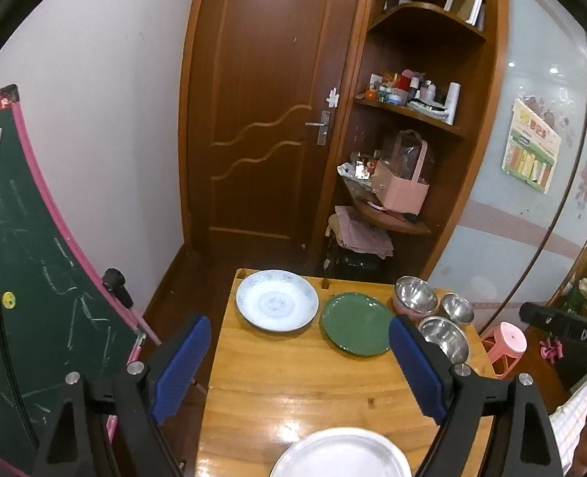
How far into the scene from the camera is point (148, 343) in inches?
39.92

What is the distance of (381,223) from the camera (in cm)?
89.0

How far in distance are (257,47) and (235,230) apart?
112.5 centimetres

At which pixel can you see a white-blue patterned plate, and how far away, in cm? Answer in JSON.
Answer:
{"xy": [277, 300], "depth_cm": 55.1}

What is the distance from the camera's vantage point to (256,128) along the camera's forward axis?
4.079 feet

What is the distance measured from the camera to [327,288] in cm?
61.7

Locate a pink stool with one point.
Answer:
(506, 345)

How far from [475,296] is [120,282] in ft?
4.893

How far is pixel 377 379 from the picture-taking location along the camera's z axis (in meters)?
0.414

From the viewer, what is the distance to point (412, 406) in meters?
0.359

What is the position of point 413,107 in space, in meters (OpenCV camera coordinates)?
(0.419, -0.471, 0.725)

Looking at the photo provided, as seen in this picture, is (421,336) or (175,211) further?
(175,211)

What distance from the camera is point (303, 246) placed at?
1.653 meters

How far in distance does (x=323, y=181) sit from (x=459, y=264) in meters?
0.854

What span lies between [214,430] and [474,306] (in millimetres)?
1387

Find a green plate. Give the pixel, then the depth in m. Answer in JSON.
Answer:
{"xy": [357, 323], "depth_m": 0.521}

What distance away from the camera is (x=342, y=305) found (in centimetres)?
55.3

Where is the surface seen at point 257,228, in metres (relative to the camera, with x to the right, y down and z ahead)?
(-0.230, -0.062, 1.591)

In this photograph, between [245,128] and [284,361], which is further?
[245,128]

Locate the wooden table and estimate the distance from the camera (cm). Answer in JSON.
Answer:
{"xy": [298, 380], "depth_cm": 39.9}

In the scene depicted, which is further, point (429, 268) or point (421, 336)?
point (429, 268)

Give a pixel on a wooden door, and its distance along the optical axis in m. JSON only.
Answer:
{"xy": [257, 116], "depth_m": 1.210}

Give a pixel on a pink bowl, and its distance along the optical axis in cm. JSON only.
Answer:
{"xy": [414, 295], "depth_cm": 57.0}
